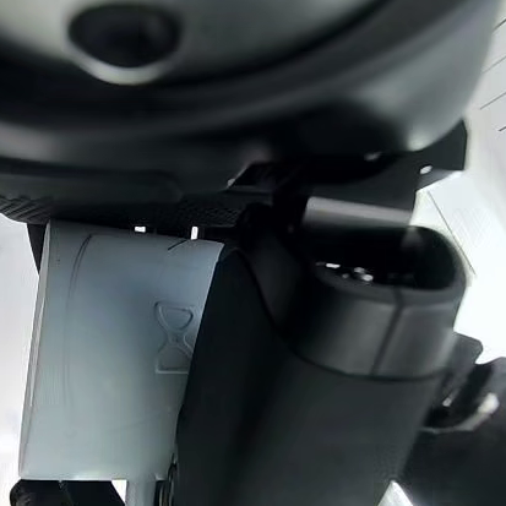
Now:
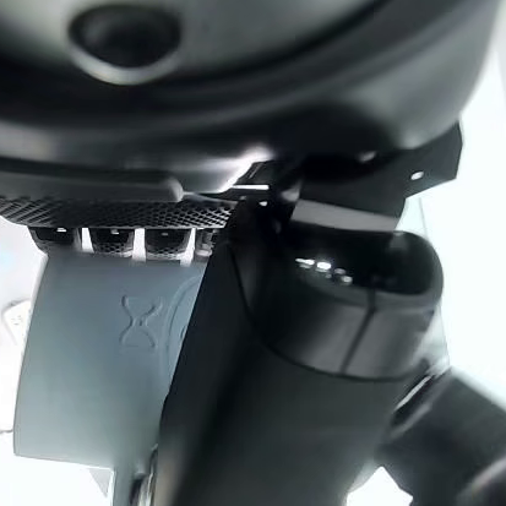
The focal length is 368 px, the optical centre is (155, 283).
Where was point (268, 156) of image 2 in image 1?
on the gripper
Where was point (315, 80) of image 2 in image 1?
on the gripper
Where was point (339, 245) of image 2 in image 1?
on the gripper
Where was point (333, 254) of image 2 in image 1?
on the gripper
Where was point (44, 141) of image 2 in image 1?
on the gripper
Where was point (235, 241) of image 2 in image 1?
on the gripper
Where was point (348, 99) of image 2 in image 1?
on the gripper
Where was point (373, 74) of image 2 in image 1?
on the gripper
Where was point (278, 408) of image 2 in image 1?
on the gripper
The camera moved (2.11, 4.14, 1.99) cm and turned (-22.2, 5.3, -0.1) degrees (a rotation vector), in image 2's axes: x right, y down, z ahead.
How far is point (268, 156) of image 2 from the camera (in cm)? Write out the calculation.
Same point in image 1: it moves with the camera, so can't triangulate
Estimated depth: about 5.4 cm
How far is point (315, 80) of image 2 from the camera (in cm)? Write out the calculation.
Same point in image 1: it moves with the camera, so can't triangulate
Estimated depth: about 4.5 cm
